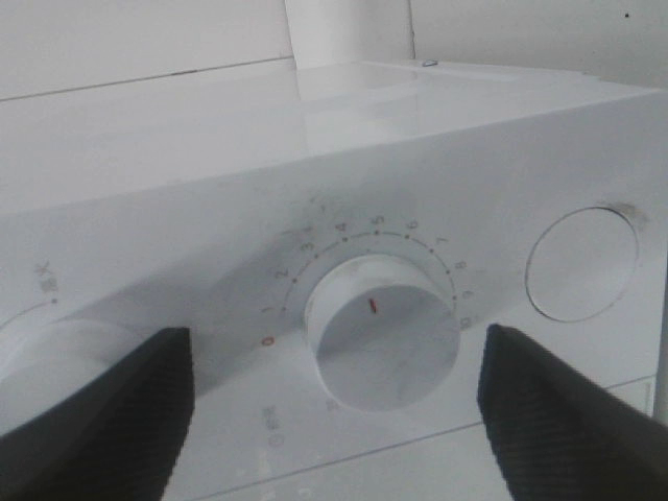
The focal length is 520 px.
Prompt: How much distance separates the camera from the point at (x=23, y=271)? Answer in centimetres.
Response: 11.9cm

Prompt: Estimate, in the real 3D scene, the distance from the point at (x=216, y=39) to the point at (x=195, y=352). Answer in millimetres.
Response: 791mm

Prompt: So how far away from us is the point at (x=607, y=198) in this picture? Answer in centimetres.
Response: 14.4cm

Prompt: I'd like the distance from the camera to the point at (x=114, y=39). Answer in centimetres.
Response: 78.1cm

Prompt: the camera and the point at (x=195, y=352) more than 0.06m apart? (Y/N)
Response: Y

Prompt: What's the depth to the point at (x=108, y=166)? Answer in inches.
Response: 5.7in

